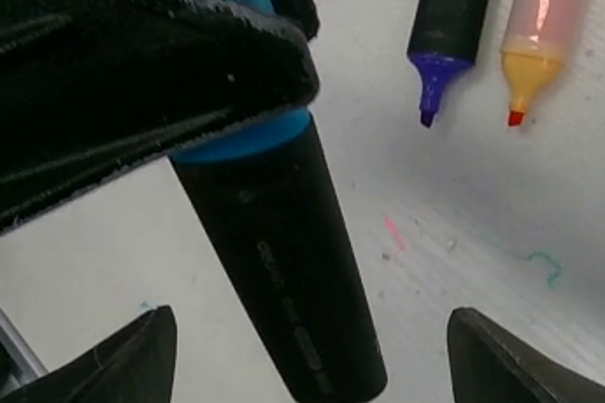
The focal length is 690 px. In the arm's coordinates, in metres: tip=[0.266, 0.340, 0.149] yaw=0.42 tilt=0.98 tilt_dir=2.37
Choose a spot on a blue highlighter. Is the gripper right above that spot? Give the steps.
Blue highlighter: pixel (258, 186)
Where the gripper would land: (310, 288)
Offset right in the picture ≈ 0.006 m, after correcting for the viewing angle (in raw pixels, the point is left of the landing spot)
Offset up in the picture ≈ 0.021 m
Picture right, in the arm's axes = (cos(yaw), sin(yaw)) = (cos(0.42), sin(0.42)) = (0.913, 0.408)
Picture up, in the arm's axes = (-sin(yaw), cos(yaw)) = (-0.408, 0.913)
Move = offset right · picture right + offset up · picture up = 0.006 · (0.913, 0.408) + 0.021 · (-0.408, 0.913) = (-0.003, 0.022) m
New position = tip + move = (0.266, 0.340) + (-0.003, 0.022) = (0.263, 0.362) m
Distance to move = √((-0.003)² + 0.022²) = 0.022 m
Lined up (within 0.02 m)? 0.022 ≥ 0.02, so no
